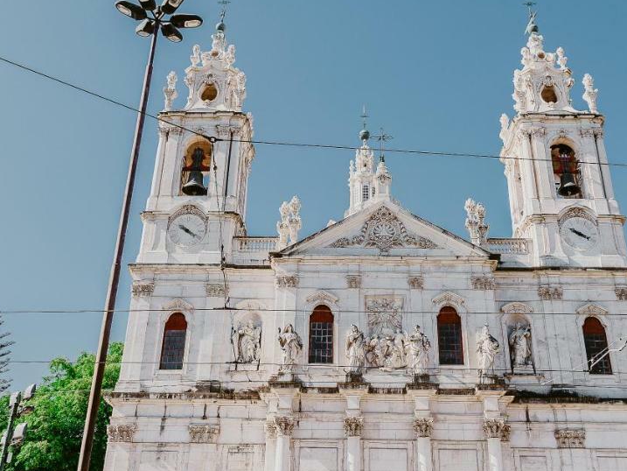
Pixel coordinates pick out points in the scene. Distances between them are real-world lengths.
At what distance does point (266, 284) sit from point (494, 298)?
8193mm

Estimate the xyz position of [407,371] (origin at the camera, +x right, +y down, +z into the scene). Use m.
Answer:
(3.16, 4.52, 24.71)

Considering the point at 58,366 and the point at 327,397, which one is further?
the point at 58,366

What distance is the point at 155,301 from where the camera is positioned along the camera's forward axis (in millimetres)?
26617

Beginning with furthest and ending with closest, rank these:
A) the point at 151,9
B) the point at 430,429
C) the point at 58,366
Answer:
the point at 58,366
the point at 430,429
the point at 151,9

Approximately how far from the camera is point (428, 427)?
78.2ft

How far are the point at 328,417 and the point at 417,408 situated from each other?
291 cm

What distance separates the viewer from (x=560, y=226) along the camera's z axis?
27.6 meters

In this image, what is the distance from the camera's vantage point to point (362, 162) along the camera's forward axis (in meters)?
64.5

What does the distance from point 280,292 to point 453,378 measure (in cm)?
663

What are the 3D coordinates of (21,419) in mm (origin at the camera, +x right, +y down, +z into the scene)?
(-11086, 6966, 28743)

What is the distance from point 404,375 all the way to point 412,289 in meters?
3.14

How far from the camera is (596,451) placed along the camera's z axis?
24115 millimetres

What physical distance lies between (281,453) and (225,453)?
6.80 ft

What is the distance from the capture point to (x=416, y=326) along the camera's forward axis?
83.5 feet

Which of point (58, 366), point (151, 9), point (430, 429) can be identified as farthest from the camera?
point (58, 366)

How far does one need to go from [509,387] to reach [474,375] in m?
1.24

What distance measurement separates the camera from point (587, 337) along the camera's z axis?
26.0 m

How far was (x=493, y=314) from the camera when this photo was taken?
2554cm

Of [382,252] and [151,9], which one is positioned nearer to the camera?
[151,9]

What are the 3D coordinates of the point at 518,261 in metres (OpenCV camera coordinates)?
(7.67, 0.96, 27.43)

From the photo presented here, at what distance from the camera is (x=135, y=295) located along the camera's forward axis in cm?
2678
